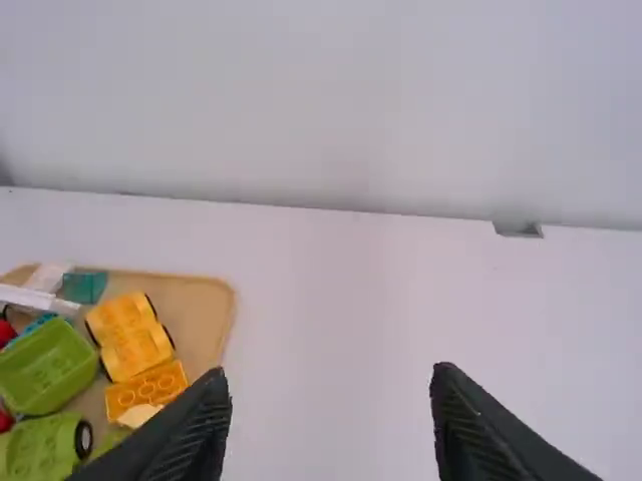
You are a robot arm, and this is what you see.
1. Suppose a half-photo thumbnail must exclude the part of the wooden tray located at 203,306. Which half, left or right, should it show?
right
2. To place a caption next to the orange studded brick located at 146,392 inside the gap between the orange studded brick located at 146,392 and the gripper, should it sit to the left or right of the orange studded brick located at 146,392?
right
3. If you stood in front of the camera looking at it, would the orange studded brick located at 146,392 be on your right?
yes
4. If the camera wanted to lean toward the wooden tray located at 203,306, which way would it lean, right or left?
left
